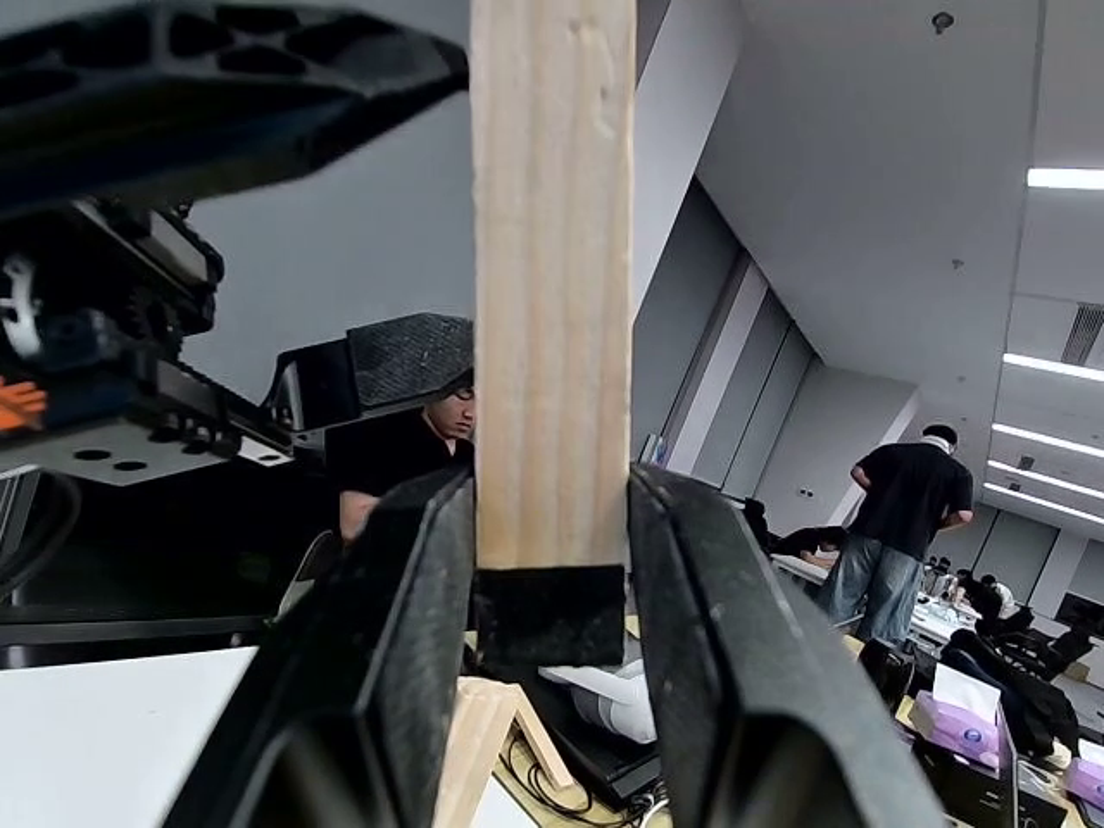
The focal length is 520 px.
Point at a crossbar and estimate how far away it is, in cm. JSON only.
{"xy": [552, 257], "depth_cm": 9.3}
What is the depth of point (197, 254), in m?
0.142
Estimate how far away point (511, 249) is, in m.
0.092
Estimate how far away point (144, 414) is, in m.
0.109
